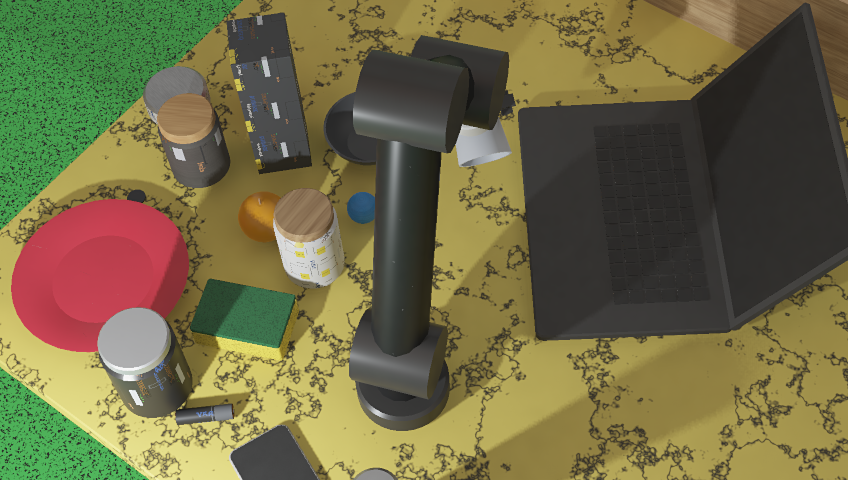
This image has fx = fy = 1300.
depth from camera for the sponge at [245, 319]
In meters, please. 1.52 m
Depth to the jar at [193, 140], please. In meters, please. 1.59 m
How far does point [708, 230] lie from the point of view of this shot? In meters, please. 1.59 m
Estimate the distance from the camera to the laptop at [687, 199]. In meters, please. 1.62 m
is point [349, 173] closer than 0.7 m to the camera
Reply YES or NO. NO
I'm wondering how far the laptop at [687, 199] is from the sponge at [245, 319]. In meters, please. 0.56 m
